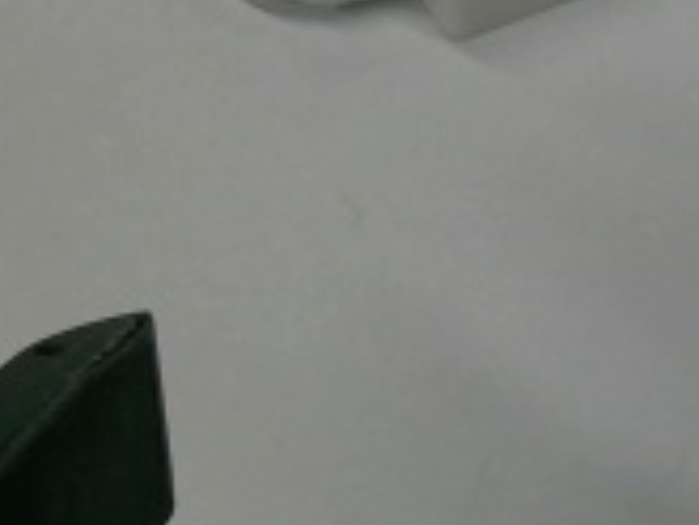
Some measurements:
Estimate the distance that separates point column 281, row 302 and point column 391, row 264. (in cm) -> 2.2cm
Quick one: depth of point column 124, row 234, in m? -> 0.193m
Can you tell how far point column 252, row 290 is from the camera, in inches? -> 7.1in
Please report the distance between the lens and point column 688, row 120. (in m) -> 0.183m
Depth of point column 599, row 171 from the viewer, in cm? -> 18.0cm
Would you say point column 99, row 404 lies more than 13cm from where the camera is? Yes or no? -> no
